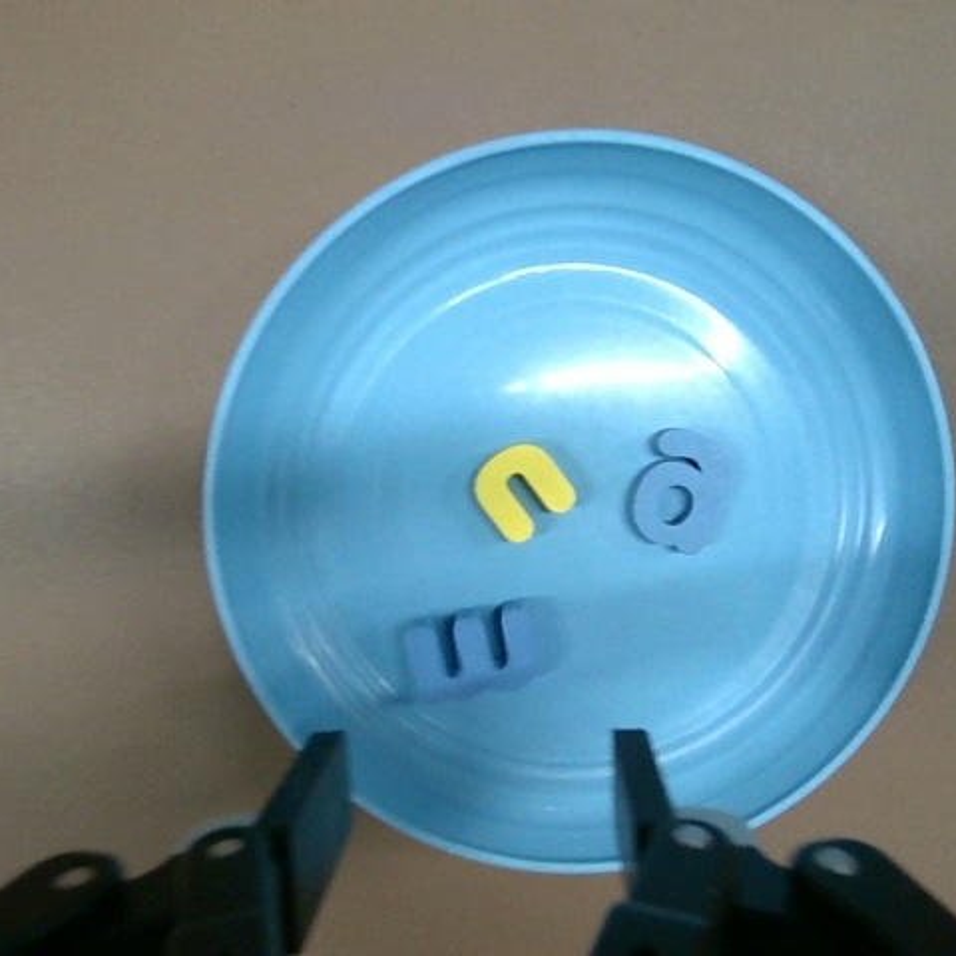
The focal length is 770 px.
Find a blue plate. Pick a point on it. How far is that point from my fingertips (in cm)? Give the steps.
Where the fingertips would meet: pixel (479, 761), depth ~ 16.4 cm
Blue plate: pixel (586, 293), depth ~ 21.4 cm
Ahead = object depth - fingertip depth = 21.4 - 16.4 = 5.0 cm
Right of the fingertips ~ 2.6 cm
Down from the fingertips ~ -11.2 cm
Straight-line distance = sqrt(ahead**2 + right**2 + down**2) = sqrt(5.0**2 + 2.6**2 + (-11.2)**2) = 12.5 cm
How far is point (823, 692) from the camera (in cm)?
21.7
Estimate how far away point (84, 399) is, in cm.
21.8
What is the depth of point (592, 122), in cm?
21.5
